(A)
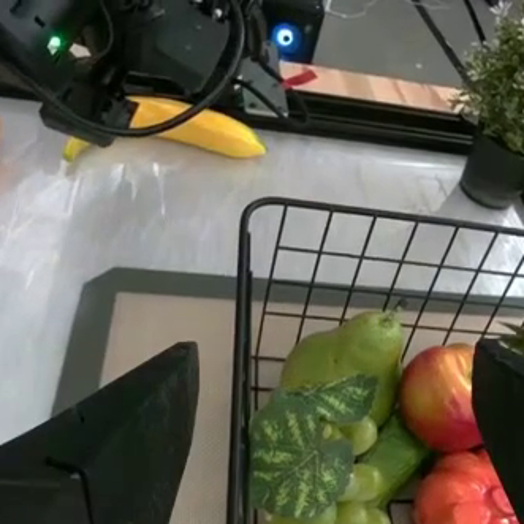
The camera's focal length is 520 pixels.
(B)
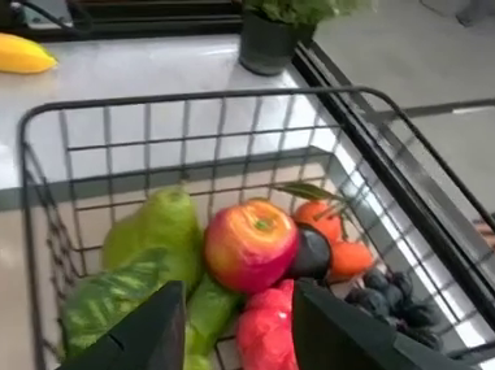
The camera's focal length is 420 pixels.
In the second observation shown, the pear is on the left.
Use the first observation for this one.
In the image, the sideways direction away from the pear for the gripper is left.
